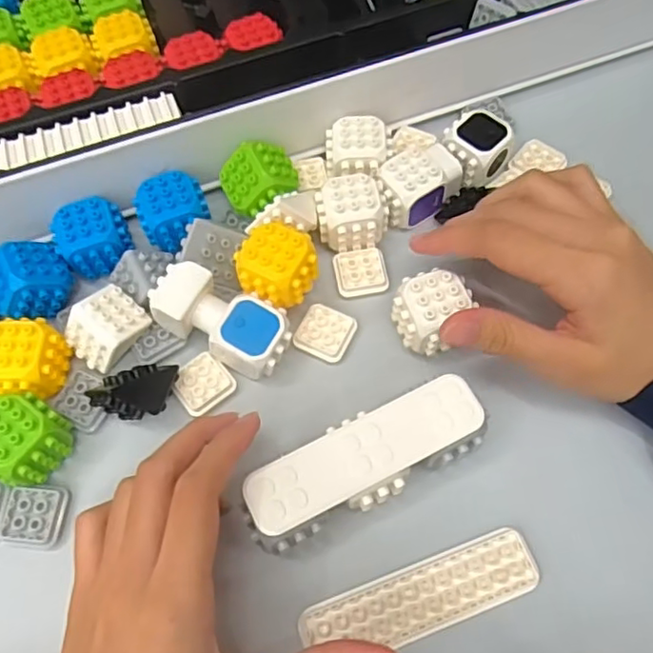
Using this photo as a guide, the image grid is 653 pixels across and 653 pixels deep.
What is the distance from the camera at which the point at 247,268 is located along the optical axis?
0.962ft

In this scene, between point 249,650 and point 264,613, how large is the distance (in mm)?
15

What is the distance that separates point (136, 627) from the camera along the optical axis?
0.687 feet

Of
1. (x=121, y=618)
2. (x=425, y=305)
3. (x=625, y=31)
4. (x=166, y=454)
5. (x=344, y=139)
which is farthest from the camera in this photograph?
(x=625, y=31)

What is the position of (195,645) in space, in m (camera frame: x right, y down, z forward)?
(-0.046, 0.112, 0.210)

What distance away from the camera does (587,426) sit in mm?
292

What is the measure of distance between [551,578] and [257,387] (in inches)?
6.38

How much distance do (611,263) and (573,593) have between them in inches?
5.60

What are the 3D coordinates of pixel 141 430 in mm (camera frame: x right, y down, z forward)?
(-94, 53, 305)

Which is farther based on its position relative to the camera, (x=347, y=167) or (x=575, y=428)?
(x=347, y=167)

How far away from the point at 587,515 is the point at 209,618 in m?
0.17

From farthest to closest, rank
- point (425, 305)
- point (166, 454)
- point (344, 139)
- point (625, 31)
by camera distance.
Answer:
point (625, 31)
point (344, 139)
point (425, 305)
point (166, 454)

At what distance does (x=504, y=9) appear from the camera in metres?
0.35

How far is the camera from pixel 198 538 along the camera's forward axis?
0.718ft

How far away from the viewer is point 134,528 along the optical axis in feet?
0.76

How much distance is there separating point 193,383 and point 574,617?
0.20m

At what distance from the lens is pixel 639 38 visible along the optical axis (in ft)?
1.27

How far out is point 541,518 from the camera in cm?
27.4

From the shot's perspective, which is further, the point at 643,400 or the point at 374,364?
the point at 374,364

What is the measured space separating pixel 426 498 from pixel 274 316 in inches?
4.44

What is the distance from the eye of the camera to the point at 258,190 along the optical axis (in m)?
0.32

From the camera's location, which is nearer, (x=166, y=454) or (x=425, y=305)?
(x=166, y=454)

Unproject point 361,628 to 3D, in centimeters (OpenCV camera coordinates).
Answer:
(1.5, 12.9, 25.6)
